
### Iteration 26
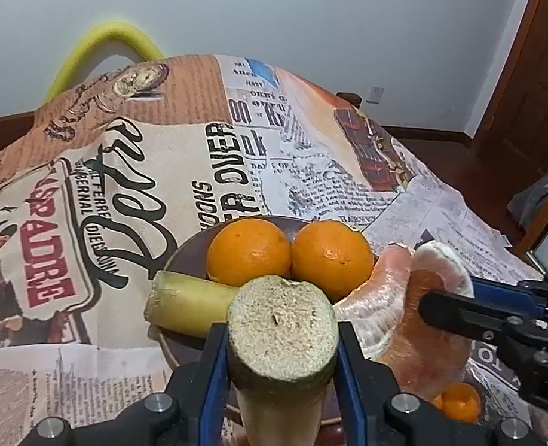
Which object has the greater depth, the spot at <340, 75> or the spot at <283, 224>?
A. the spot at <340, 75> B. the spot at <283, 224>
A. the spot at <340, 75>

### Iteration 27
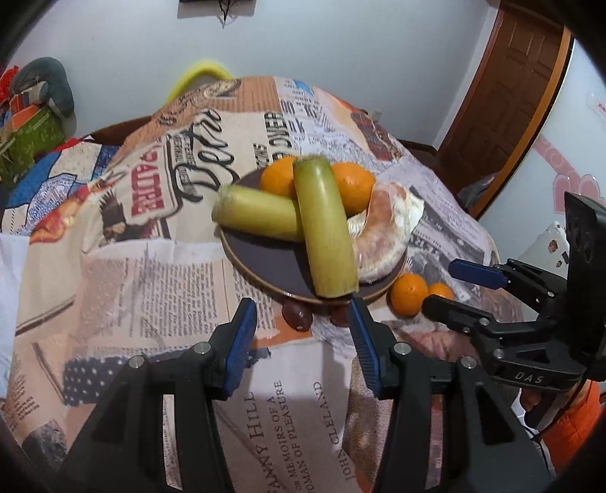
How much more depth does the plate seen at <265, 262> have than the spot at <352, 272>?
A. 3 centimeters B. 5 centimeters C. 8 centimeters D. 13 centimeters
A. 3 centimeters
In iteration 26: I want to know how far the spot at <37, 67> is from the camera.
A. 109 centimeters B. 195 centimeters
A. 109 centimeters
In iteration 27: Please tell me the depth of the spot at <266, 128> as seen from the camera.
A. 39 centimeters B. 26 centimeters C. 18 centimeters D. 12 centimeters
A. 39 centimeters
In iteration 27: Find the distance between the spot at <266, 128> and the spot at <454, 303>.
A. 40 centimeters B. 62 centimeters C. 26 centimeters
A. 40 centimeters
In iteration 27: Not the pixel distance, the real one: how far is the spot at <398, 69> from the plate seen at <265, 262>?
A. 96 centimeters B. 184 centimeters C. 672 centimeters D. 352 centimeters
B. 184 centimeters
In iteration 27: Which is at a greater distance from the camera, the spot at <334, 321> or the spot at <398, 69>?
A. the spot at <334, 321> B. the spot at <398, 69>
B. the spot at <398, 69>
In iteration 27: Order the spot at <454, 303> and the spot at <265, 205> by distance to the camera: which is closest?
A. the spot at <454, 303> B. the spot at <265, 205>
A. the spot at <454, 303>
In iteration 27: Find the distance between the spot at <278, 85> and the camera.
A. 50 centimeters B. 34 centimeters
A. 50 centimeters
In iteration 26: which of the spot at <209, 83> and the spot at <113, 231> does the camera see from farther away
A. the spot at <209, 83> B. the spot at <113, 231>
A. the spot at <209, 83>
